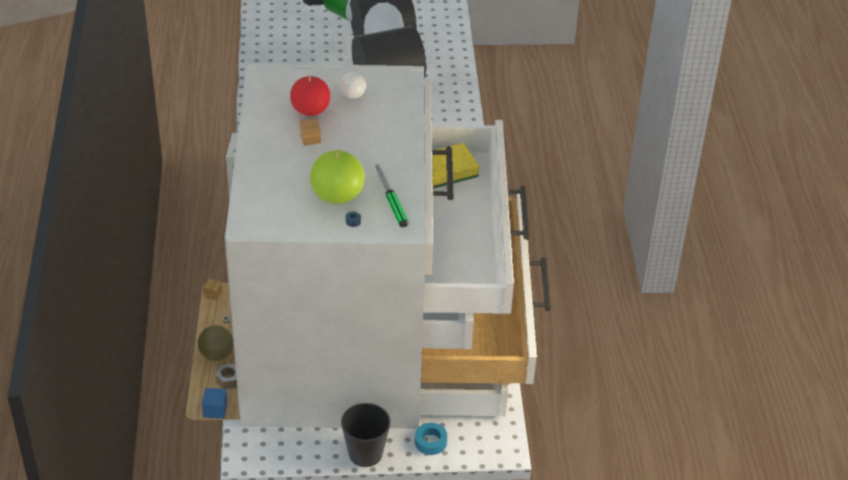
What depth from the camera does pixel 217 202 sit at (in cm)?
435.6

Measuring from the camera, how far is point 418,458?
8.465ft

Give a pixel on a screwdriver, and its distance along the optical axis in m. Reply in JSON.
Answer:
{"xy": [393, 201], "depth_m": 2.375}

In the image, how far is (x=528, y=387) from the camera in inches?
153.19

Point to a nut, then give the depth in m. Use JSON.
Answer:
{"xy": [225, 372], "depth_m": 2.692}

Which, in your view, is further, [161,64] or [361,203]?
[161,64]

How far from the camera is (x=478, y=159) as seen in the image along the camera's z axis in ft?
8.95

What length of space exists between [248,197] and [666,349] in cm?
186.7

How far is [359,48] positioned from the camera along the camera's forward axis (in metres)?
2.81

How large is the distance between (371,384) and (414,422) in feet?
0.39

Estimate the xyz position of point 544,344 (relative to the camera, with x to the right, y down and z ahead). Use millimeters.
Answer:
(309, 268, 3998)

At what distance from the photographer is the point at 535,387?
3.89 metres

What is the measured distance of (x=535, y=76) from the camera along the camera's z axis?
4813mm

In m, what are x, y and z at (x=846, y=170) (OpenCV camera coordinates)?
(1.229, -0.202, 4.530)

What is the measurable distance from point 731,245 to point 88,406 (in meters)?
1.99

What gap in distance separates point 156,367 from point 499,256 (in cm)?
166.2

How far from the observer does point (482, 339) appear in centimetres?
264.4

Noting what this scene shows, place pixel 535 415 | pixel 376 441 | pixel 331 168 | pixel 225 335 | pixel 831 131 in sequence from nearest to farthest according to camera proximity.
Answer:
pixel 331 168, pixel 376 441, pixel 225 335, pixel 535 415, pixel 831 131
